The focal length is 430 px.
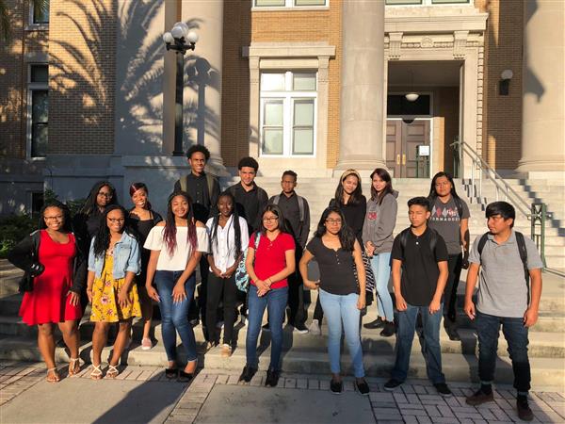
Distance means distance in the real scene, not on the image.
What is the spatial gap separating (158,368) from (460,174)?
11263 millimetres

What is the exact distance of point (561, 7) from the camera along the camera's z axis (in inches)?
463

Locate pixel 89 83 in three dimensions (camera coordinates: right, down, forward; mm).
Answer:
(-5634, -3760, 12547)

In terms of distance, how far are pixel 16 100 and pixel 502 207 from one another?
1776cm

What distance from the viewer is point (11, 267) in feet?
26.0

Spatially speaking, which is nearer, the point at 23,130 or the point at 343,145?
the point at 343,145

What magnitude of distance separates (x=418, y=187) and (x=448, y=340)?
6596mm

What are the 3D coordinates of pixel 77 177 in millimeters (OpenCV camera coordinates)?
(-5906, -991, 12367)

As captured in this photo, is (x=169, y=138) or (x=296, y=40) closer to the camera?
(x=169, y=138)

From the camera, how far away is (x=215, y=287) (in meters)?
4.74

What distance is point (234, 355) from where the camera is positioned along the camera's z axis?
15.9 feet

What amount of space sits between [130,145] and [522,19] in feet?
44.6

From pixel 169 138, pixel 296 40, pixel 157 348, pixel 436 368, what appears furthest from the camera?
pixel 296 40

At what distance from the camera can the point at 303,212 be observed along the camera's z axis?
5180 millimetres

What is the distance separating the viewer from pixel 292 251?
434 cm

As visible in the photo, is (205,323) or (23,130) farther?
(23,130)

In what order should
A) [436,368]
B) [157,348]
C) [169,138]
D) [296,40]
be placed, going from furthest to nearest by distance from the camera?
[296,40] → [169,138] → [157,348] → [436,368]

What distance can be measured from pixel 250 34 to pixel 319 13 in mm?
2590

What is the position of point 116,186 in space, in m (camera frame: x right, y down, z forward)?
(-4.69, -0.73, 12.10)

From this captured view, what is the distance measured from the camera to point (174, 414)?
3.80m

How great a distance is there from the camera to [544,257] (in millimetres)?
7715

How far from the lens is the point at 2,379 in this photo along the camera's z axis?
4500 millimetres

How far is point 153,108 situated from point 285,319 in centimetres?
783
